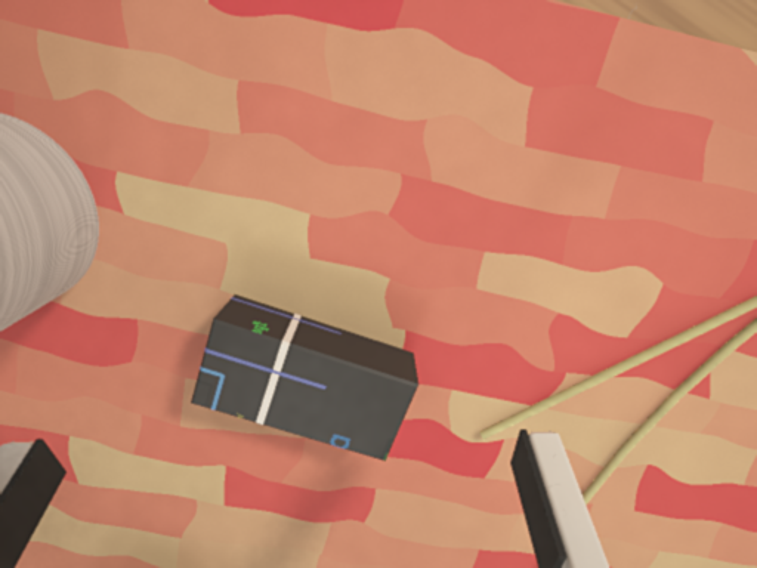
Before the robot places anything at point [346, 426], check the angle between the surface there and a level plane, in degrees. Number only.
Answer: 0
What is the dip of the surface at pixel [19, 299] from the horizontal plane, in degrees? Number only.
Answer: 87
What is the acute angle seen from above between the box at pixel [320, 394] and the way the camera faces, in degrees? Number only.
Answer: 70
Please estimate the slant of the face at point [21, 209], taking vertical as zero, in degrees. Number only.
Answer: 3
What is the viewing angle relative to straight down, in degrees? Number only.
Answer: 18
